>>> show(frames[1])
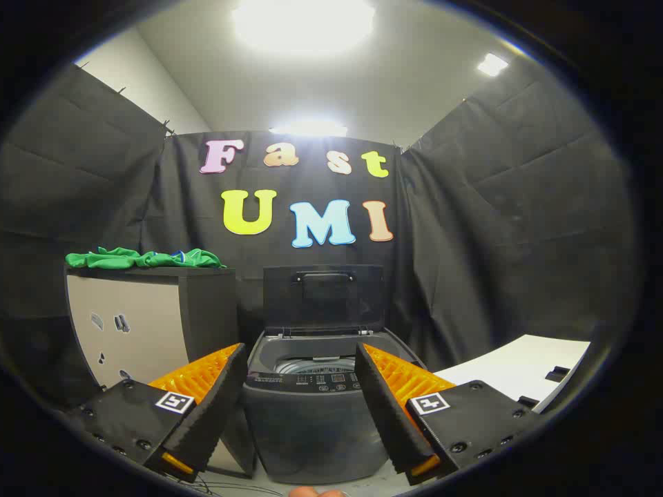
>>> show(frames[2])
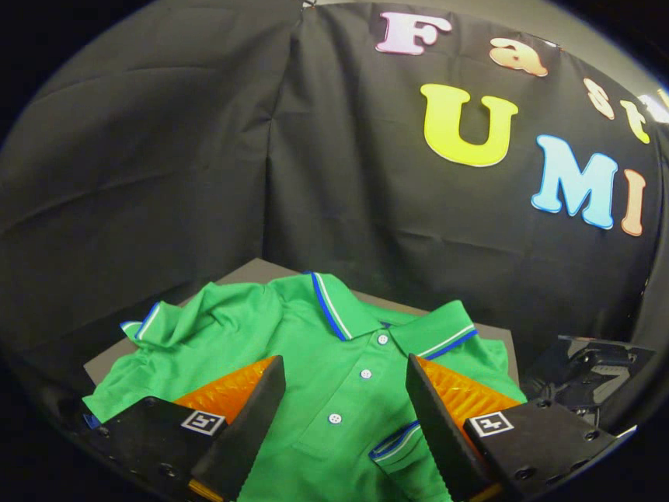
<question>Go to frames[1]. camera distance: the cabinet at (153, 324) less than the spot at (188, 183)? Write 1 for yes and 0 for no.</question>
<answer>1</answer>
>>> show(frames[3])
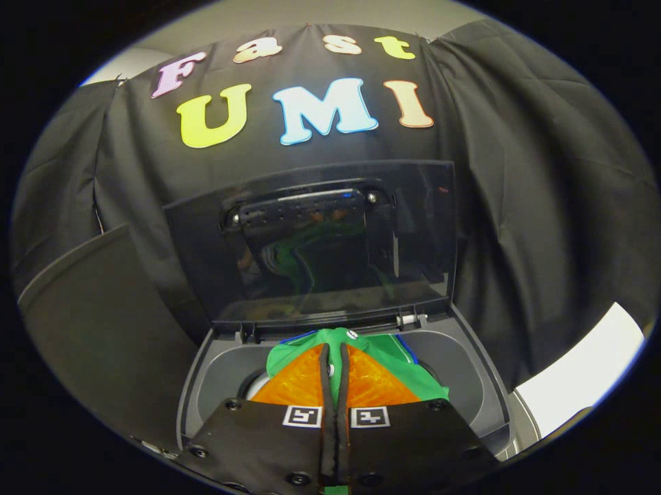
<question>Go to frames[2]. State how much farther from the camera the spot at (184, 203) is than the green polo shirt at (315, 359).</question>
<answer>~388 millimeters</answer>
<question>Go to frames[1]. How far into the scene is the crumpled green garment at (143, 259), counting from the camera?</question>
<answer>~279 millimeters</answer>
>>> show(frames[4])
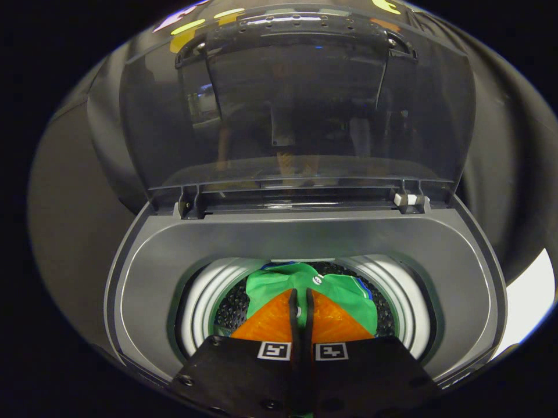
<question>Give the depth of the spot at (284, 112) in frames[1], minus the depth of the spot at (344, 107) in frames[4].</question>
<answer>2262 millimeters</answer>
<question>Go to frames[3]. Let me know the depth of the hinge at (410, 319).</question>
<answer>~276 millimeters</answer>
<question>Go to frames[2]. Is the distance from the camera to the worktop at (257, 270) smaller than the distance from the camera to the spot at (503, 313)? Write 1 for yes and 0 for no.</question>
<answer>1</answer>
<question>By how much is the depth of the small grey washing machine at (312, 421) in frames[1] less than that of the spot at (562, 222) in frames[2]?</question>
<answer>301 millimeters</answer>
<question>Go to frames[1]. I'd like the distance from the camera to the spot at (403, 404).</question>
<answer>~69 millimeters</answer>
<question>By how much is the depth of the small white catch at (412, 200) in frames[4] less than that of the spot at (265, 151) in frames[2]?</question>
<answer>551 millimeters</answer>
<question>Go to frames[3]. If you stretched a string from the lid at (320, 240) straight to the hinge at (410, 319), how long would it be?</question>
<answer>~170 millimeters</answer>
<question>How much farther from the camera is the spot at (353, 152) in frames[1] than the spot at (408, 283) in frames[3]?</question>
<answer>1220 millimeters</answer>
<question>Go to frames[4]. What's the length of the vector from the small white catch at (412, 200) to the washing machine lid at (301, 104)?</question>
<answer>~147 millimeters</answer>
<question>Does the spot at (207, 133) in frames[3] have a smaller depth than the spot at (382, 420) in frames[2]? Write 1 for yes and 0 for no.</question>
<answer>0</answer>
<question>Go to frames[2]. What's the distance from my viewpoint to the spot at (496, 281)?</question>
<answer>~706 millimeters</answer>
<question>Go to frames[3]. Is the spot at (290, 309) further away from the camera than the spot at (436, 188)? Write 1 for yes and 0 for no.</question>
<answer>1</answer>
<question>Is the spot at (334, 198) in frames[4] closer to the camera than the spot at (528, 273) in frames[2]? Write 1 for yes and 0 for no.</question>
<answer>1</answer>
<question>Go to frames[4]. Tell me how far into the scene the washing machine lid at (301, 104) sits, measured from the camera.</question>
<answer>~127 millimeters</answer>
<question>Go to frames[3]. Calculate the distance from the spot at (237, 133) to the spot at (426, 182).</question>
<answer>~748 millimeters</answer>
